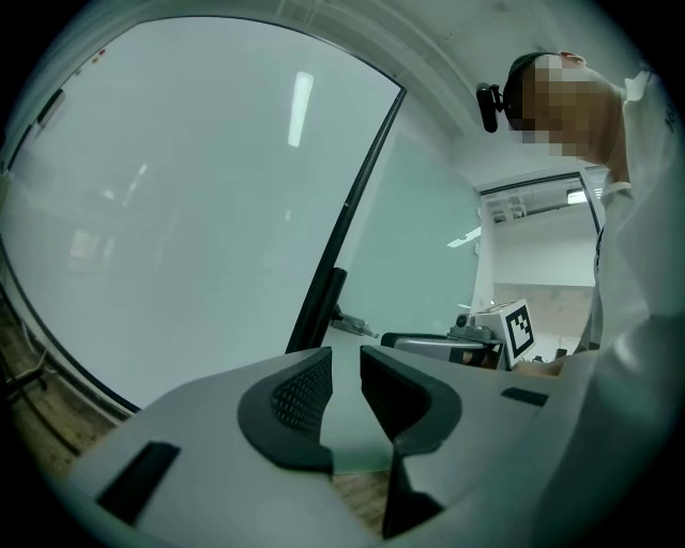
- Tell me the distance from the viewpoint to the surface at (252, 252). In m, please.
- ~0.665 m.
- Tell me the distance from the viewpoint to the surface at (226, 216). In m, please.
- ~0.609 m.
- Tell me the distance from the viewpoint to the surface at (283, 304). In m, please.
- ~0.728 m.
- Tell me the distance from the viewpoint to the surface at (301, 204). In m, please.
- ~0.769 m.
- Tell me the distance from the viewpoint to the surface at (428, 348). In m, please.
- ~0.159 m.
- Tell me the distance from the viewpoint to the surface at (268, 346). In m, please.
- ~0.690 m.
